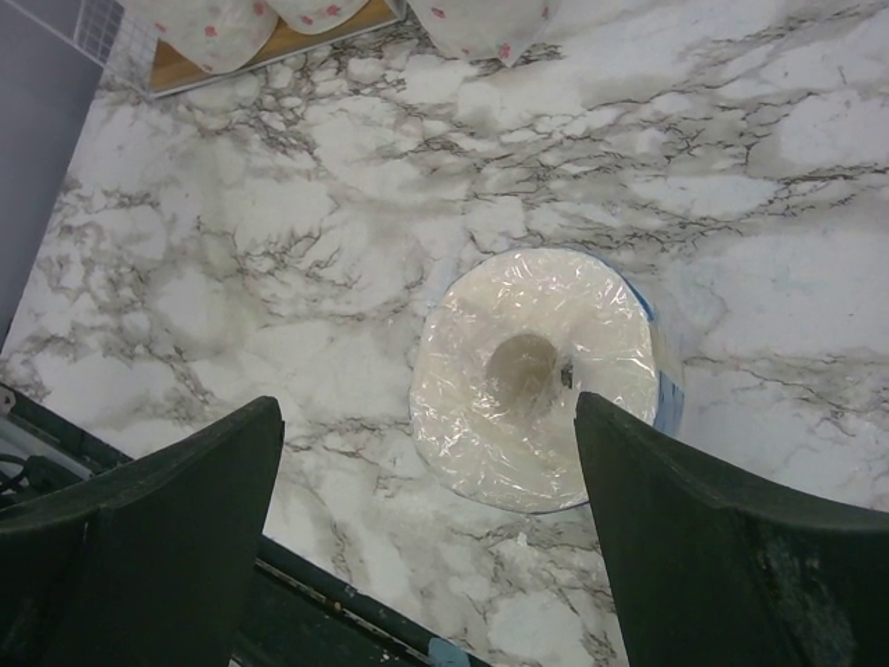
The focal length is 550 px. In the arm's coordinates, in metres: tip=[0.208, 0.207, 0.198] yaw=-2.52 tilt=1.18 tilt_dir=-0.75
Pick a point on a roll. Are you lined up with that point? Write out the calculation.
Roll: at (538, 327)
Spot straight below the gripper: (519, 431)
Gap right in the image ~ 0.010 m
Gap up in the image ~ 0.042 m
Image right, in the arm's axes = (cos(yaw), sin(yaw)) = (cos(-2.52), sin(-2.52)) = (-0.813, -0.582)
Image up, in the arm's axes = (-sin(yaw), cos(yaw)) = (0.582, -0.813)
Move = gap right * image right + gap up * image up = 0.010 * (-0.813, -0.582) + 0.042 * (0.582, -0.813) = (0.016, -0.040) m
Target = tip + move = (0.208, 0.207) + (0.016, -0.040) = (0.224, 0.167) m
Length of the move = sqrt(0.016**2 + (-0.040)**2) = 0.043 m
Lined up (within 0.02 m)? 0.043 >= 0.02, so no
